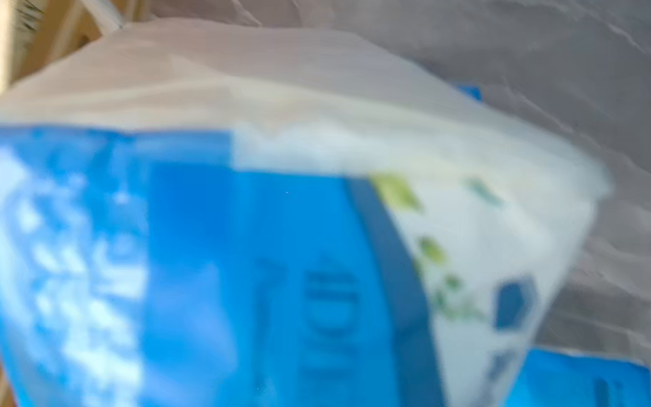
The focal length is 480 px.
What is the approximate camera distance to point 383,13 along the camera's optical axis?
0.448 meters

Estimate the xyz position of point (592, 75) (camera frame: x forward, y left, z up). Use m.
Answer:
(0.415, -0.204, 0.097)

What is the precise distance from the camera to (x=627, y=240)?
38.6cm

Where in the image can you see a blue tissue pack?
(235, 325)

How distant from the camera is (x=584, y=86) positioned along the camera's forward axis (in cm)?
41.4

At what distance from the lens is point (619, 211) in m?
0.390

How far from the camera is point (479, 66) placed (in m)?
0.427

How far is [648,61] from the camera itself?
0.413 meters

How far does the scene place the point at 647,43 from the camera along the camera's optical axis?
41.7cm

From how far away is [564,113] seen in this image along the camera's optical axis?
41.1 centimetres

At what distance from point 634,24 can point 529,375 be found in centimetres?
28.2

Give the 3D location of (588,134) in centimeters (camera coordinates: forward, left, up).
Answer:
(40.5, -19.4, 5.2)
